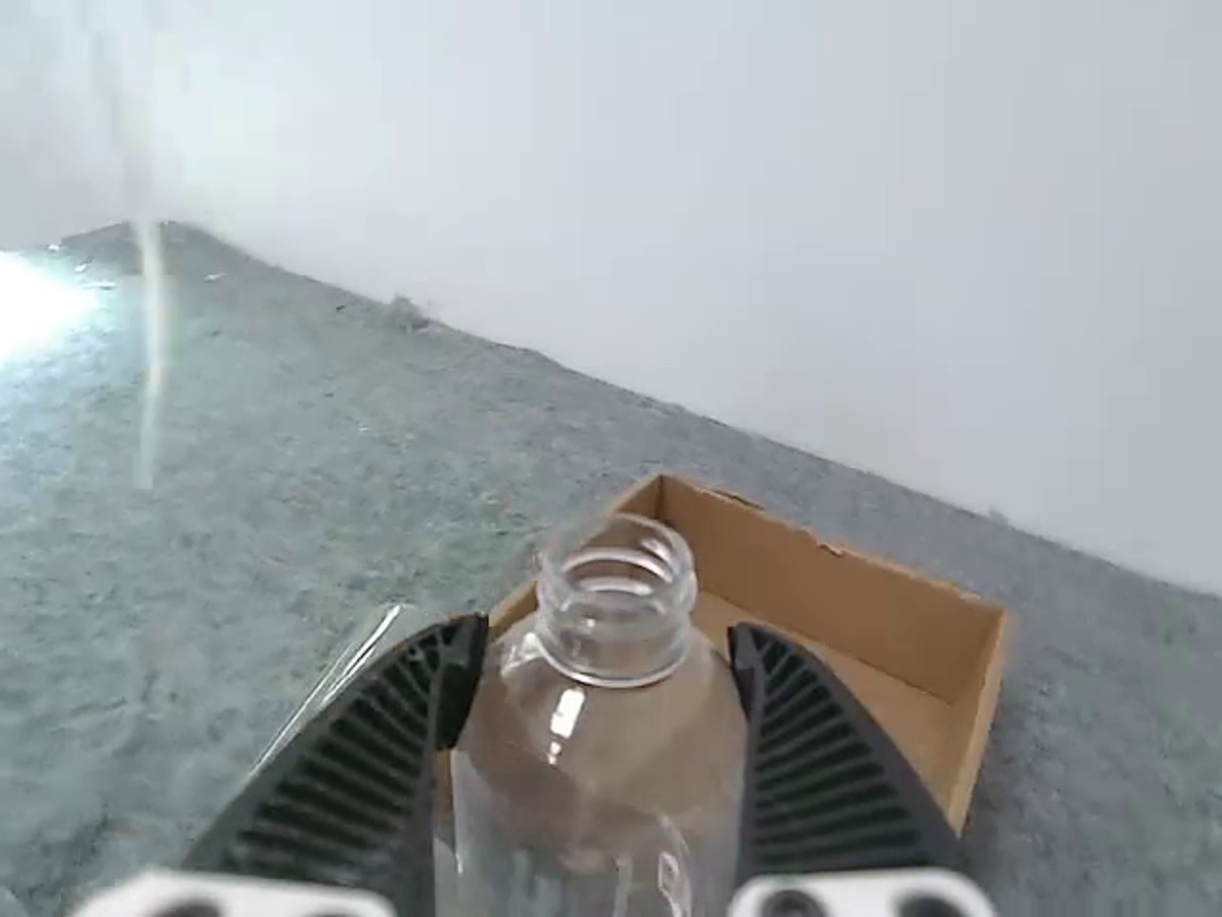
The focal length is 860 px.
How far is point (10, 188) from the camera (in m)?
0.83
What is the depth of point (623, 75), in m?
0.50
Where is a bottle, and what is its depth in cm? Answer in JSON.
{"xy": [596, 763], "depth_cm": 11.0}
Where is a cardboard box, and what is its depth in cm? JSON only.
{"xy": [909, 640], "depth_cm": 36.3}
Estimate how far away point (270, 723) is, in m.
0.31
